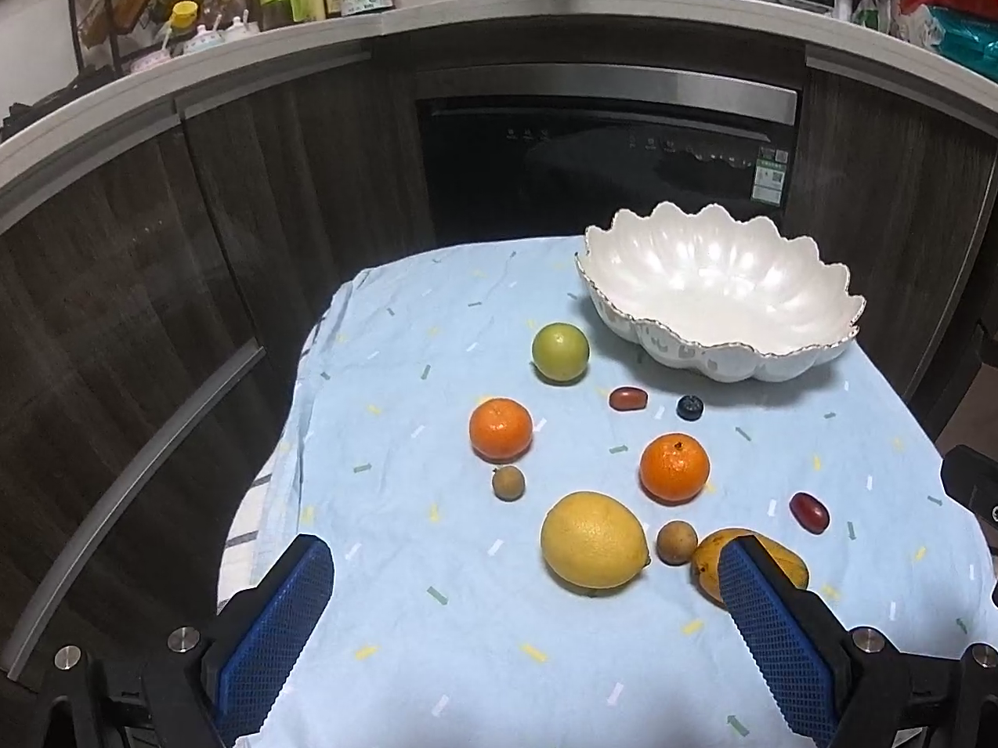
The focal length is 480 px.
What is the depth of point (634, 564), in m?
0.252
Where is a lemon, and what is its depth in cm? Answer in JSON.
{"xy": [594, 543], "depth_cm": 24.9}
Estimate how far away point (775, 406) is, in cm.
37.1
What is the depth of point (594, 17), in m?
0.493
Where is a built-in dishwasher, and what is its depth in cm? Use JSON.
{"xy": [537, 148], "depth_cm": 67.3}
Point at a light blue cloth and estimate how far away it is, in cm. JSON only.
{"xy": [463, 710], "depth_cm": 22.2}
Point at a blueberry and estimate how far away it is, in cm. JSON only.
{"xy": [689, 406], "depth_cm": 36.9}
